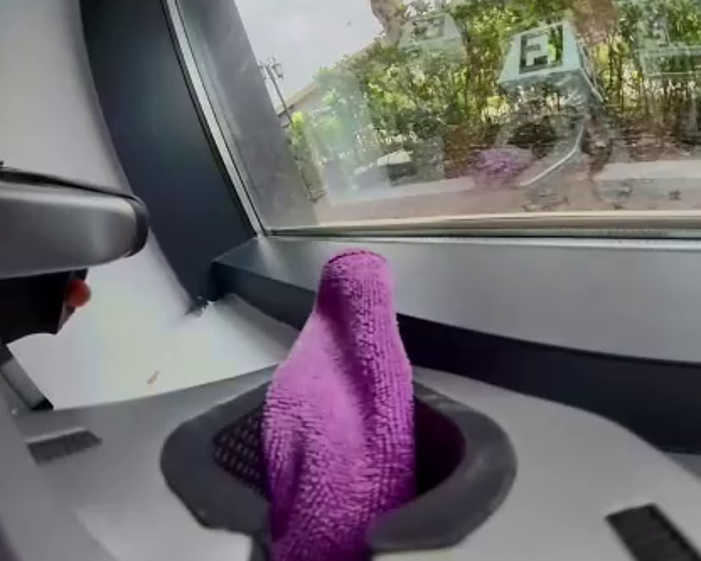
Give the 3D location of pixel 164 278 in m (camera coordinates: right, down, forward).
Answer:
(-0.249, 0.006, 0.298)

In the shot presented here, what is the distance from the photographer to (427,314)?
106 mm

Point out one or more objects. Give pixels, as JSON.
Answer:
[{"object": "cloth", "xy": [336, 410]}, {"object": "frame strip", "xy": [617, 368]}]

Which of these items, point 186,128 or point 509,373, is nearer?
point 509,373

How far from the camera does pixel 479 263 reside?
0.395ft

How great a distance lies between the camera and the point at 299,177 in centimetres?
26.3

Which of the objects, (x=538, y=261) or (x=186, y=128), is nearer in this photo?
(x=538, y=261)

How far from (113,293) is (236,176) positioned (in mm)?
225

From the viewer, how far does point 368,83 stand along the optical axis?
153 millimetres

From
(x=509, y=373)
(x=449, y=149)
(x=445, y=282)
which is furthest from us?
(x=449, y=149)

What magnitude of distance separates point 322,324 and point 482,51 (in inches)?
6.55

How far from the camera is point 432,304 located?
0.360 ft

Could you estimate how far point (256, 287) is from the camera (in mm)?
229

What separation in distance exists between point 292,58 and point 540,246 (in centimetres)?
25.6

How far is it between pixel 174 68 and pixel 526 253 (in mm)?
409

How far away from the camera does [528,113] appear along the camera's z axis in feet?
0.336

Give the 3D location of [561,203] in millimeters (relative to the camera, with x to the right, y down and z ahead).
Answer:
(119, -39, 114)

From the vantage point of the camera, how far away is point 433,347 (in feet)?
0.359
